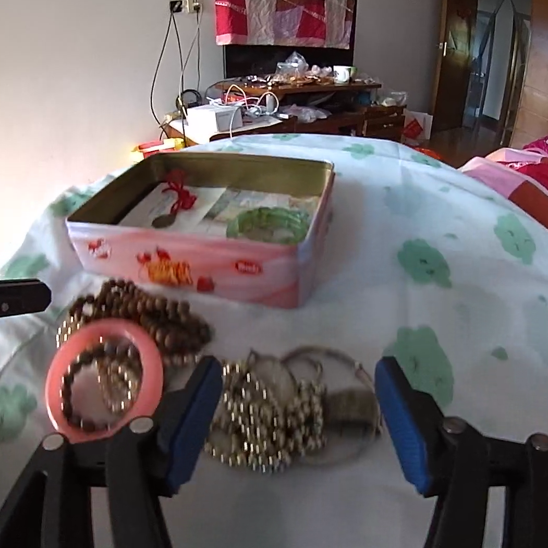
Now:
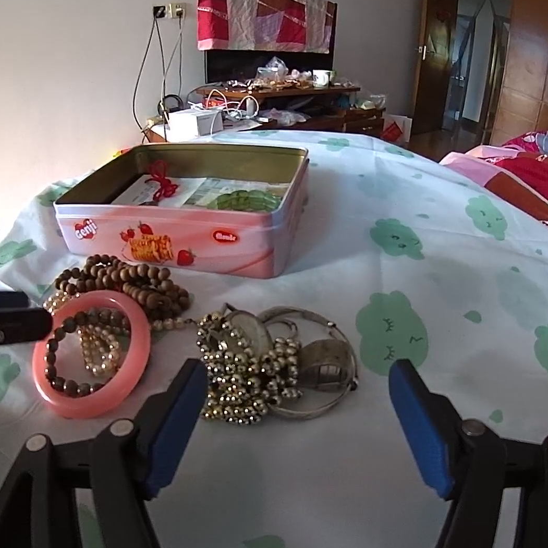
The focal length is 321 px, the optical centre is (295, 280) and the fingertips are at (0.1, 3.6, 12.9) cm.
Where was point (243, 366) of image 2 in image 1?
[268, 417]
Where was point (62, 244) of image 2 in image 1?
[76, 261]
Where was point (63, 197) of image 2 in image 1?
[76, 213]
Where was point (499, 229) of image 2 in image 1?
[527, 252]
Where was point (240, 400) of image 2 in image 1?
[264, 448]
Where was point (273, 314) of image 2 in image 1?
[298, 351]
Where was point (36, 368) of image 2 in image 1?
[50, 397]
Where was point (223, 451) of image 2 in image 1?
[247, 497]
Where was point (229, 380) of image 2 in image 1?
[253, 429]
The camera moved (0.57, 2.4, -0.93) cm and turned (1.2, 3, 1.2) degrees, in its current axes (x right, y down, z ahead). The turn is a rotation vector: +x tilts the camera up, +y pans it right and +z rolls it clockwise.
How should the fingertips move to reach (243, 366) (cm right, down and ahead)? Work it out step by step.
In image 1: (268, 417)
Lens distortion: too large to triangulate
Depth by eye ≈ 13.2 cm
Right of the camera = (x - centre x) · depth / focal length = (243 - 295) · 13.2 / 321 = -2.1 cm
Down from the camera = (y - centre y) · depth / focal length = (366 - 280) · 13.2 / 321 = 3.5 cm
Offset = (right, down, depth) - fingertips = (-2.1, 3.5, 13.2) - (0.1, 3.6, 12.9) = (-2.2, -0.1, 0.3) cm
Would the fingertips close on that exact spot? maybe
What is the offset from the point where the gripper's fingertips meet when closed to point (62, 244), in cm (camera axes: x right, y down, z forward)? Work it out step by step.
In image 1: (76, 261)
Lens distortion: too large to triangulate
Depth by eye ≈ 23.1 cm
Right of the camera ≈ -20.9 cm
Down from the camera ≈ -3.2 cm
Offset = (right, down, depth) - fingertips = (-20.9, -3.2, 23.1) - (0.1, 3.6, 12.9) = (-21.0, -6.8, 10.2) cm
Would the fingertips close on that exact spot? no
